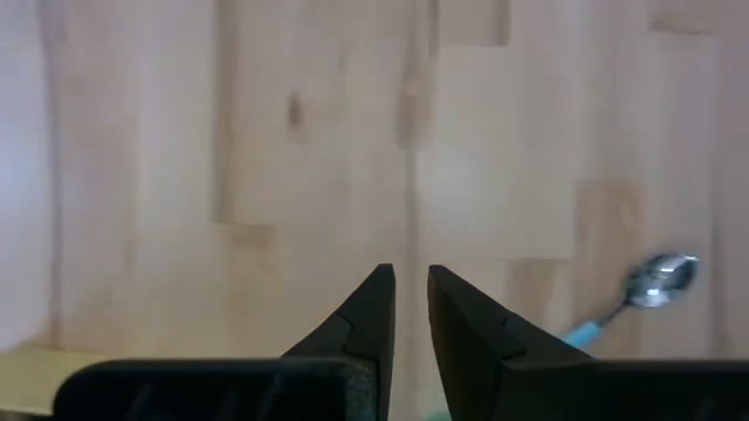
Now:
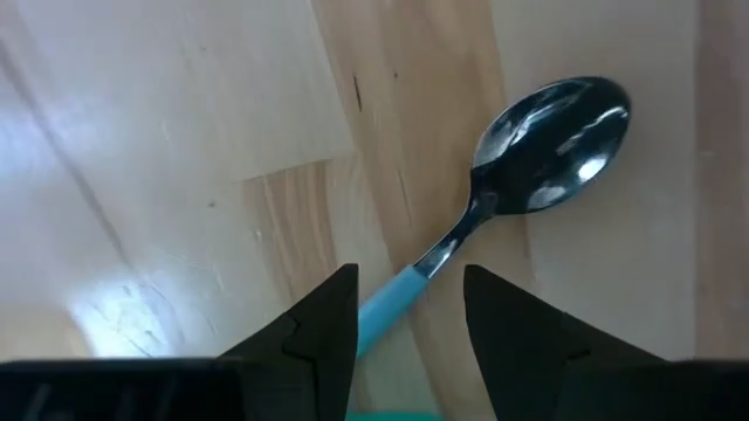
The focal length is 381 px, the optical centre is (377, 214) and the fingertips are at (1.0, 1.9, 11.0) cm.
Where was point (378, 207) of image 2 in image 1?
[575, 292]
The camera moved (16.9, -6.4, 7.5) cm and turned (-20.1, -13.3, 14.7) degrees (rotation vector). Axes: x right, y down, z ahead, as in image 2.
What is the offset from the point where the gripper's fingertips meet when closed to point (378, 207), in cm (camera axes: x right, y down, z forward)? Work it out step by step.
In image 1: (575, 292)
Lens distortion: small
Without the rotation = (575, 292) rotated by (20.1, 13.3, -14.7) degrees = (708, 83)
Shift in x = 708 - 378 = 330 px
Pixels from centre = 708 - 377 = 331 px
Depth = (focal length × move right - pixels from centre × move ahead) / shift = (381 × 16.9 - 331 × 7.5) / 330 = (6438.9 - 2482.5) / 330 = 3956.4 / 330 = 12.0 cm
Right of the camera = (x - centre x) × depth / focal length = (378 - 377) × 12.0 / 381 = 0.0 cm
Down from the camera = (y - centre y) × depth / focal length = (207 - 214) × 12.0 / 381 = -0.2 cm
Offset = (right, down, depth) - fingertips = (0.0, -0.2, 12.0) - (1.0, 1.9, 11.0) = (-1.0, -2.1, 1.0) cm
Between the fingers? no
